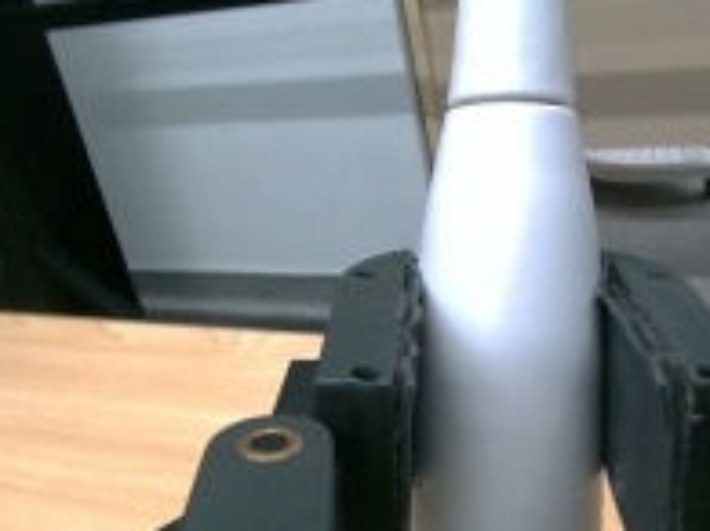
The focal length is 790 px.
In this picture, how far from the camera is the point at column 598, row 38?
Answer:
That's 117.5cm.
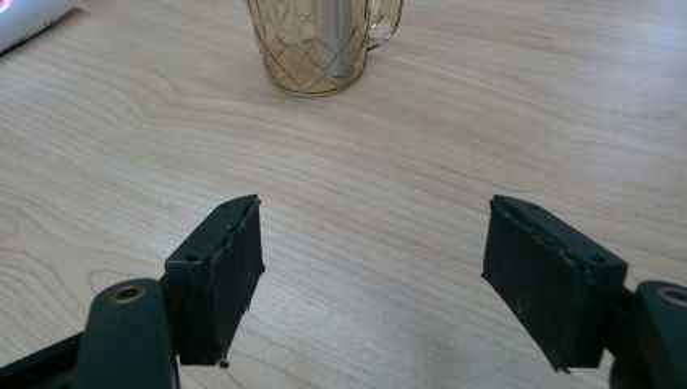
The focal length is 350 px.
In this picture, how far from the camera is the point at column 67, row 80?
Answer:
That's 25.1cm.
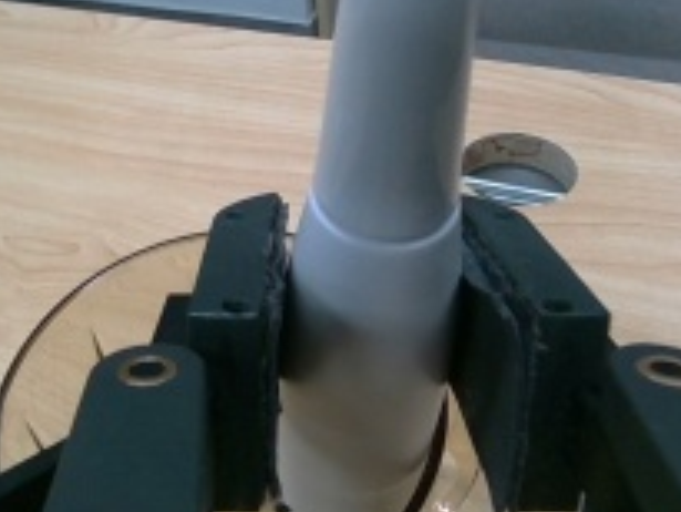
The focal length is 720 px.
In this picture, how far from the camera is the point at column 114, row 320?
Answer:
That's 14.7cm.
